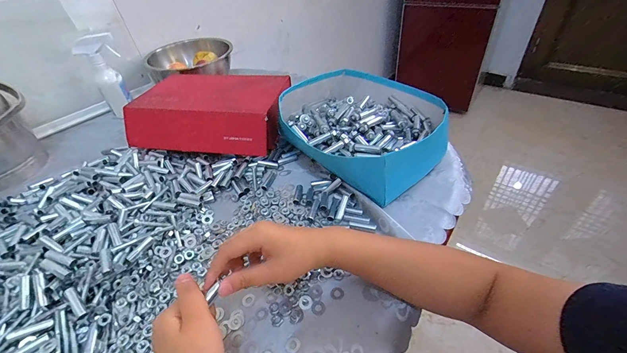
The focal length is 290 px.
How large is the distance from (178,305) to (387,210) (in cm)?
30.7

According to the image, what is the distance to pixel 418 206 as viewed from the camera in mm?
454

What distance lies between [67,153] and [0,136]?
0.10 meters

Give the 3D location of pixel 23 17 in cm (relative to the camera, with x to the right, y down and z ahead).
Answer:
(-63.8, -34.9, 63.6)

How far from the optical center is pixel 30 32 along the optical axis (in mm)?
657

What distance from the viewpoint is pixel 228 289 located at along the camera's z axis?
28.4 cm

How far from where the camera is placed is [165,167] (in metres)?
0.54

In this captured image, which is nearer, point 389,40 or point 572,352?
point 572,352

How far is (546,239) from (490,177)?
37.9 cm

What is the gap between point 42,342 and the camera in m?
0.32

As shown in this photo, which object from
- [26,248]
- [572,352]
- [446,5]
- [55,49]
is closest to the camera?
[572,352]

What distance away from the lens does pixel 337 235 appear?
12.73 inches

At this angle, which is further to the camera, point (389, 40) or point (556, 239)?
point (389, 40)

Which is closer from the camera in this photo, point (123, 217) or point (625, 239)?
point (123, 217)

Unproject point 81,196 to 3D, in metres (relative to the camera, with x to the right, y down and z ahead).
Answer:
(-0.389, 0.034, 0.485)

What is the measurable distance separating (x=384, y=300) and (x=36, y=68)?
924 mm

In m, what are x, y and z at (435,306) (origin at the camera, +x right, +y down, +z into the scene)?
(0.138, 0.147, 0.328)

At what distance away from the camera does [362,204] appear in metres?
0.45

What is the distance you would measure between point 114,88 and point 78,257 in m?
0.48

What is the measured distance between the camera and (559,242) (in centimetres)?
131.3

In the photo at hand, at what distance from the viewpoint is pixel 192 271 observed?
0.40m

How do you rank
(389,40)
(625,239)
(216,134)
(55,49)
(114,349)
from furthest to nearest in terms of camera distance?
(389,40) > (625,239) > (55,49) > (216,134) > (114,349)

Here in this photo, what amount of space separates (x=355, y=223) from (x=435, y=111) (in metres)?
0.26
